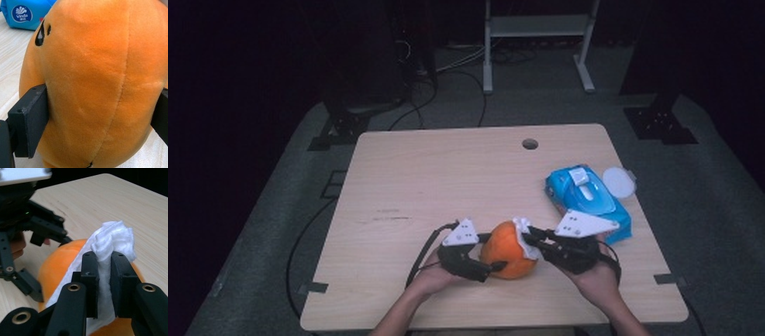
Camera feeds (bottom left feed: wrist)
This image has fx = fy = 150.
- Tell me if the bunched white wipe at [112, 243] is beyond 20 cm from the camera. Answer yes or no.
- No
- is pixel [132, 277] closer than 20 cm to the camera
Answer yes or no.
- Yes
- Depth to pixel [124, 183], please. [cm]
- Around 57.8 cm.
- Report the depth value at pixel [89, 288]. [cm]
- I'd say 7.4 cm.
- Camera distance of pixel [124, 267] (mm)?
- Close to 81 mm.
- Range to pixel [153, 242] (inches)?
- It's 13.1 in away.
